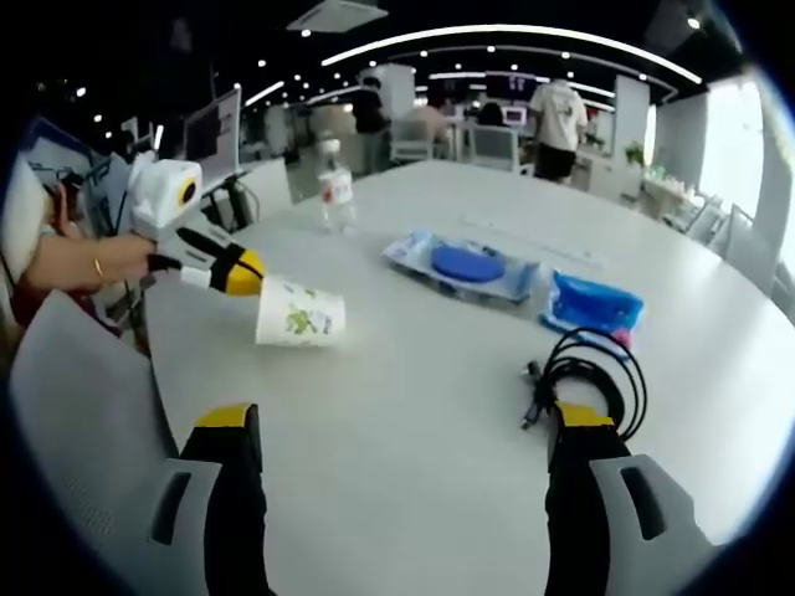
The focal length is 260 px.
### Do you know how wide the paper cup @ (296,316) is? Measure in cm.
5.0 centimeters

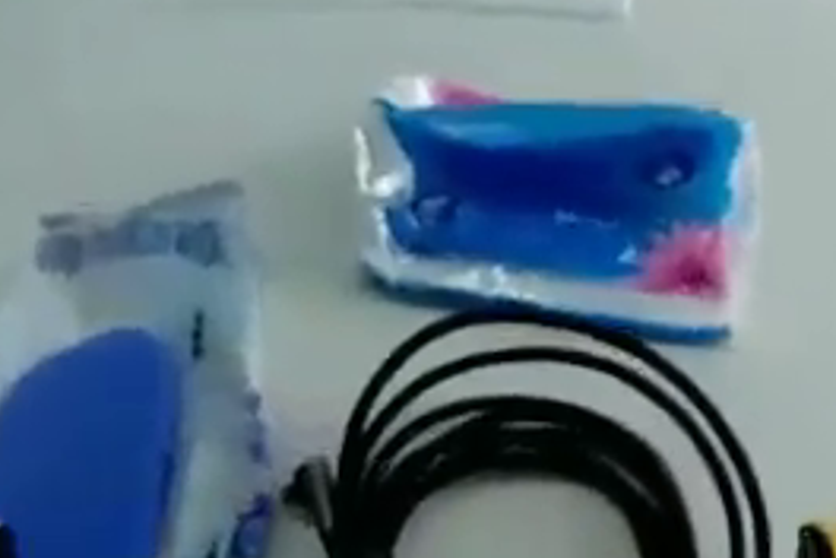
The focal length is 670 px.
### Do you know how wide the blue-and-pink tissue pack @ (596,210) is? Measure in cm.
6.9 centimeters

